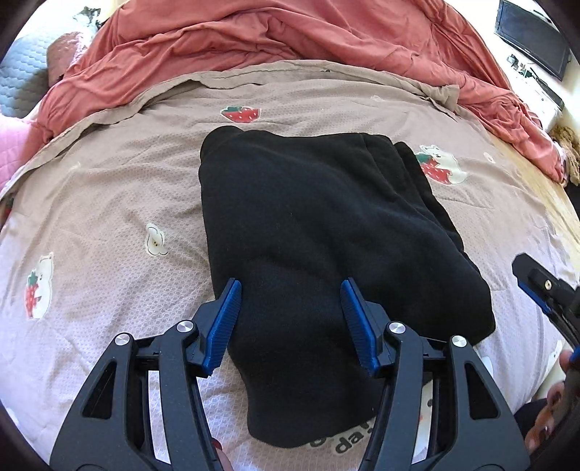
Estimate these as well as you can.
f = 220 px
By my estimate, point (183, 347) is 0.06 m from the camera.
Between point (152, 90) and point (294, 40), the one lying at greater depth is point (294, 40).
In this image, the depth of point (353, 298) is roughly 0.10 m.
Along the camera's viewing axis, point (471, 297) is 0.10 m out.
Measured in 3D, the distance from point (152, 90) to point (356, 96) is 0.39 m.
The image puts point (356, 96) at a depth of 0.36 m.
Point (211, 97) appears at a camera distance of 0.33 m.
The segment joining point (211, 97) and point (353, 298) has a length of 0.40 m.
